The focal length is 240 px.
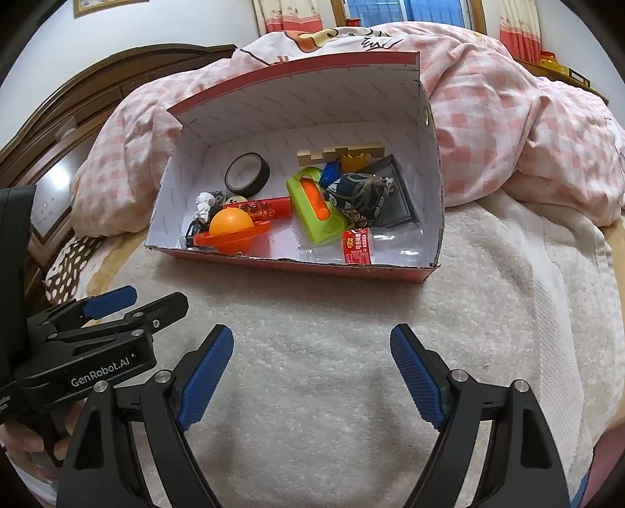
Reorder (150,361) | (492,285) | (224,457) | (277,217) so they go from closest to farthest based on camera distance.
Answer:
(150,361), (224,457), (492,285), (277,217)

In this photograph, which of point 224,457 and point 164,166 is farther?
point 164,166

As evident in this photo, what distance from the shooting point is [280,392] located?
14.4 cm

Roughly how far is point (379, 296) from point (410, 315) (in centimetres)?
2.9

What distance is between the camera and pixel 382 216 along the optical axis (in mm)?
179

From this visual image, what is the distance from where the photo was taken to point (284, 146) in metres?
0.242

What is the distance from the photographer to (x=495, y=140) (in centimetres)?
16.4

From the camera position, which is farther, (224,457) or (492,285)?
(492,285)

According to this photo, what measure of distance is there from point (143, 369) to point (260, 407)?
82 millimetres

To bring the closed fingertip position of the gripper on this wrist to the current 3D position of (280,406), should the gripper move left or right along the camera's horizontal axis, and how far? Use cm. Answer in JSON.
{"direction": "left", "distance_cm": 2.3}

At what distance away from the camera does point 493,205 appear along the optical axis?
19.6cm

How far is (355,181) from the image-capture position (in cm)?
16.5

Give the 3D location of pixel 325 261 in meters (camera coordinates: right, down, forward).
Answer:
(0.010, -0.001, 0.187)

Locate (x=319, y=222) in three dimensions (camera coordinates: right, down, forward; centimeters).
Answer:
(0.5, -3.2, 19.3)

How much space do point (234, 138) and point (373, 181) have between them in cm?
21.1

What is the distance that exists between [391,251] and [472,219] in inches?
4.41

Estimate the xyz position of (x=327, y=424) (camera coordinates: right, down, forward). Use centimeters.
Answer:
(0.9, 10.1, 12.4)

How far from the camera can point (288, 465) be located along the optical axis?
0.358 feet

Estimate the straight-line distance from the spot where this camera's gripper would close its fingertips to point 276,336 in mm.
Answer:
55

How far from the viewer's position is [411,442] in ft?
0.344

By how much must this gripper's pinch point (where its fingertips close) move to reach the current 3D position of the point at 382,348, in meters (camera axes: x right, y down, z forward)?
(0.045, 0.021, 0.020)

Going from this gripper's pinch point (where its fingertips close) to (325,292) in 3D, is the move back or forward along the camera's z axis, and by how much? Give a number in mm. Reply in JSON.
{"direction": "forward", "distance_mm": 58}

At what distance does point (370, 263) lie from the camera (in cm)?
16.2

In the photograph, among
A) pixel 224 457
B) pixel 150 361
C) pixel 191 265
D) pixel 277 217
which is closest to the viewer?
pixel 150 361

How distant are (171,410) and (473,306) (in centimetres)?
19.1

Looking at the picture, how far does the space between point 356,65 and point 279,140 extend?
128 millimetres

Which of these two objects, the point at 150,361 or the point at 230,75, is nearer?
the point at 150,361
